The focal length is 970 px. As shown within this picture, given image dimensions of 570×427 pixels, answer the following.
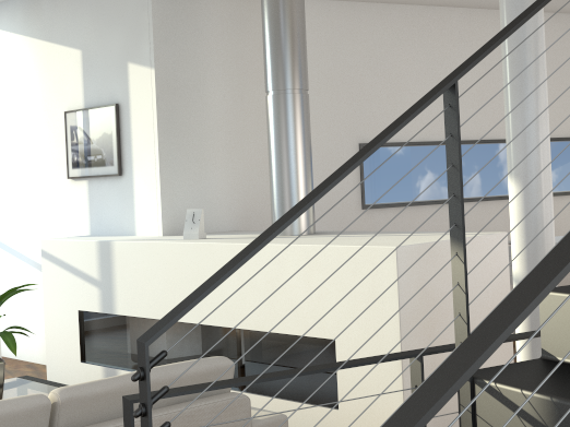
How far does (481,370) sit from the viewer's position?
2.21 m

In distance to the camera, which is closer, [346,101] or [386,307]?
[386,307]

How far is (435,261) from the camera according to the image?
388 cm

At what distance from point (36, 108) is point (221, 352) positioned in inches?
100

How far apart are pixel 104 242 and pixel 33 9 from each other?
1924 millimetres

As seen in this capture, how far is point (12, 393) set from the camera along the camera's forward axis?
4.18m

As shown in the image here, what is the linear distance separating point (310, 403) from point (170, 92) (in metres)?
2.08

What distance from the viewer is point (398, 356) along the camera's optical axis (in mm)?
2209

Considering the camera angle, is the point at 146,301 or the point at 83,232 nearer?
the point at 146,301

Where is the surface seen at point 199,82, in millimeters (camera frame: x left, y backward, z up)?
(481, -5480, 740)

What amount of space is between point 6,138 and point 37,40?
0.77m

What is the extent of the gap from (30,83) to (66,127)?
55 centimetres

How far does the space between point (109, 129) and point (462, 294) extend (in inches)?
152

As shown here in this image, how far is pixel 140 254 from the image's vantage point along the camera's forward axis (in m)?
5.01

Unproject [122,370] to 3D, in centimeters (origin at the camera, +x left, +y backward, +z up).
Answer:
(84, -519, -82)

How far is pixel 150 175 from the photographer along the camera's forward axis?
5453mm

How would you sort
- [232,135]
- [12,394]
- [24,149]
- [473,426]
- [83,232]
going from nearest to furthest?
[473,426] < [12,394] < [232,135] < [83,232] < [24,149]

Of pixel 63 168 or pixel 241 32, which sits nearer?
pixel 241 32

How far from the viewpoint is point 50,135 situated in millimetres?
6231

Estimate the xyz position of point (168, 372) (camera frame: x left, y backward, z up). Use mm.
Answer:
(352, -3013, -485)

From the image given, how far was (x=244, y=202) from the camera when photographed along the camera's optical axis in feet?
18.4

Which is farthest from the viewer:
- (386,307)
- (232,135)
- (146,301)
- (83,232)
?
(83,232)

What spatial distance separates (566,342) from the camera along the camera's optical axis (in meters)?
2.23
